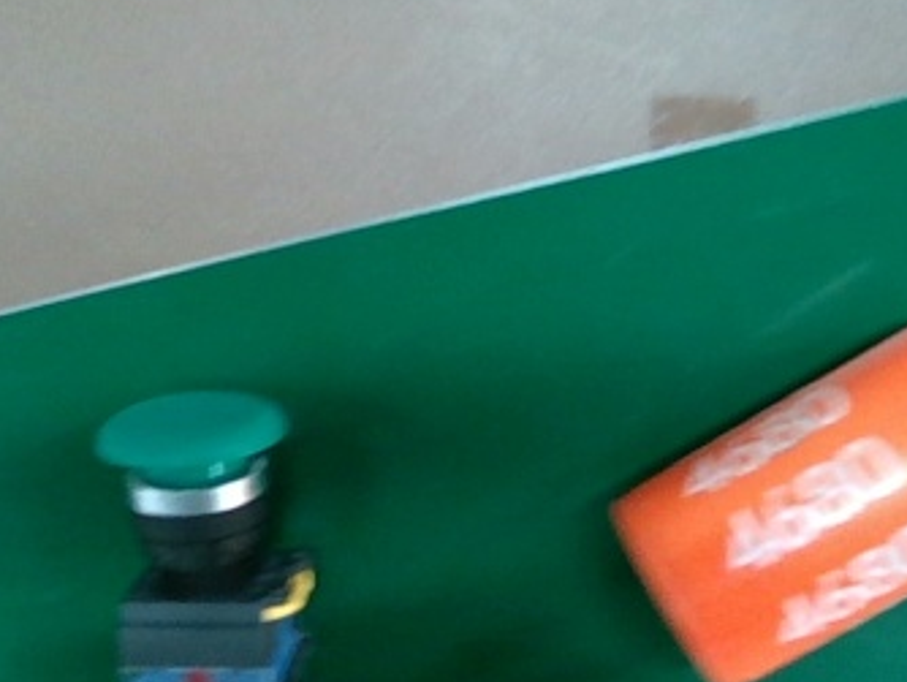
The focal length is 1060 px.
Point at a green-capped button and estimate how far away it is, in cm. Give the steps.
Position in the image: (180, 441)
Edge pixels: (96, 440), (278, 440)
Size in the image = 278 - 96 = 182 px
True size: about 4.1 cm
Distance from the camera = focal length * true size / size in the image = 1060 * 4.1 / 182 = 23.9 cm
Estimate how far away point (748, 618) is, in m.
0.205
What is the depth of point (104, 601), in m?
0.245
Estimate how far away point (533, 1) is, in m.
0.291
